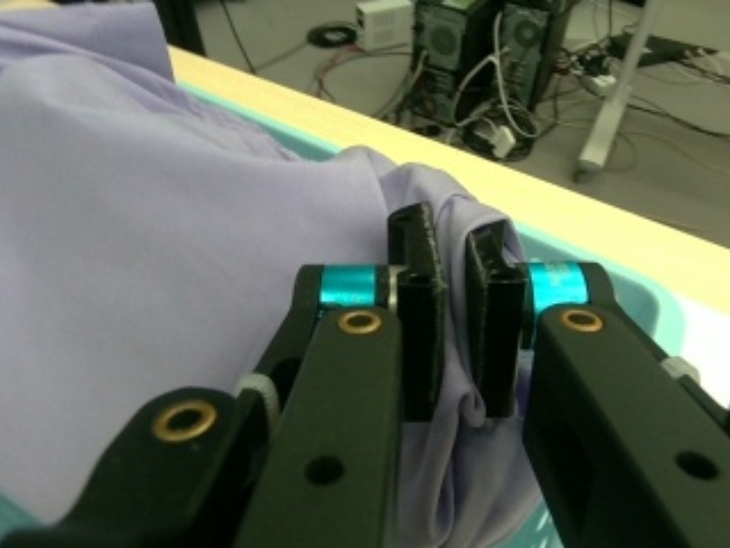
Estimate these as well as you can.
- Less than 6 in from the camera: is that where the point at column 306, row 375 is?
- Yes.
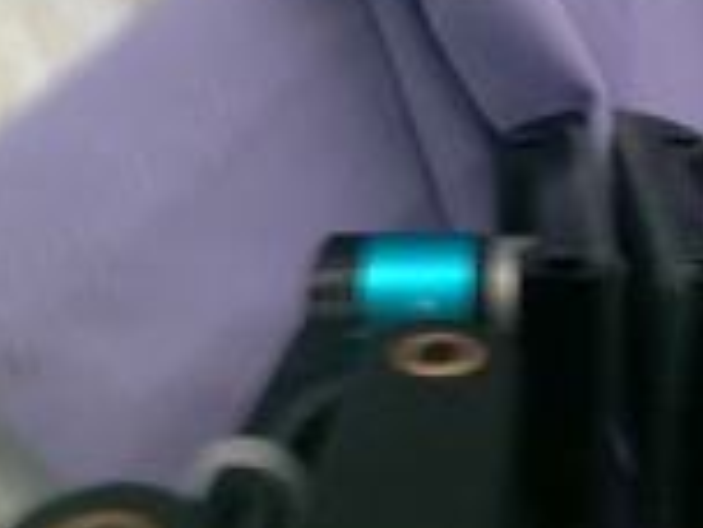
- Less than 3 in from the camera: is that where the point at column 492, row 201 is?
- No.
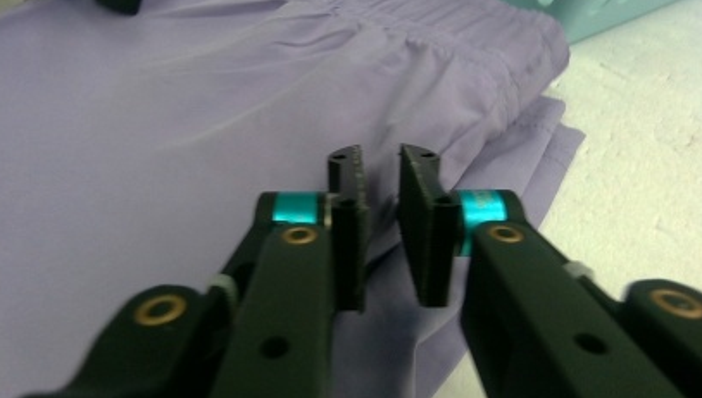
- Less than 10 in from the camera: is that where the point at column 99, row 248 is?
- Yes.
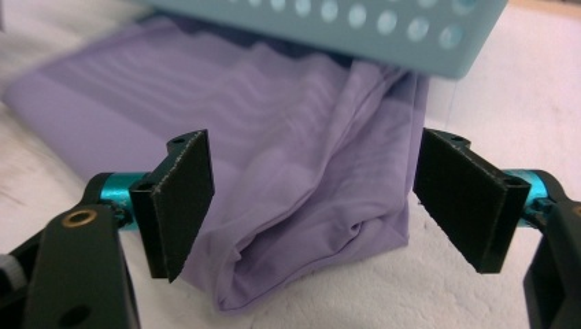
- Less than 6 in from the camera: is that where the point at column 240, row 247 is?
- Yes.
